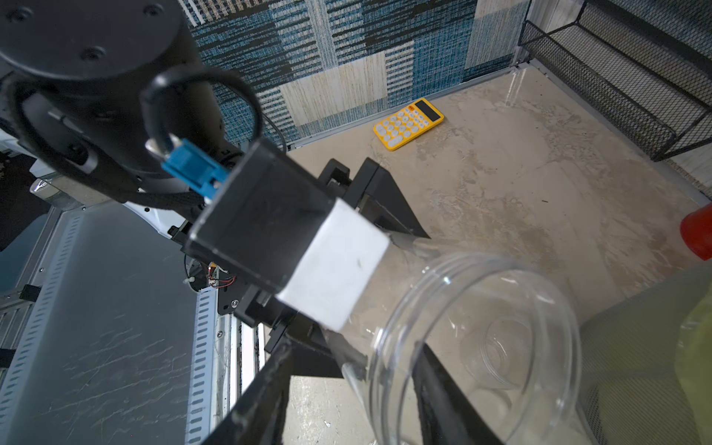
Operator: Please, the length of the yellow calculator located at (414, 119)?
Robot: close to 14.0 centimeters
